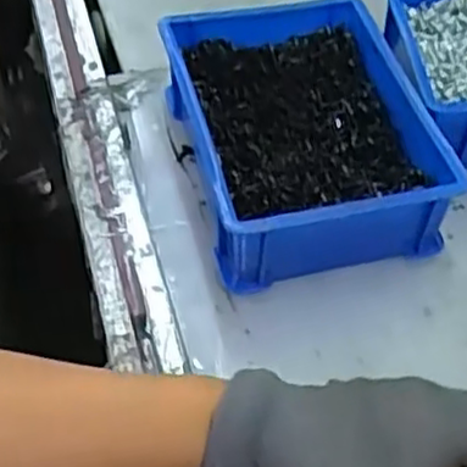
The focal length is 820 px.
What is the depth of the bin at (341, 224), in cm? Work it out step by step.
Opposite edges: (290, 4), (343, 266)
Physical size: about 17.5 cm
Apparent size = sqrt((343 - 290)^2 + (266 - 4)^2) = 267 px
Depth = focal length * physical size / apparent size = 820 * 17.5 / 267 = 53.7 cm
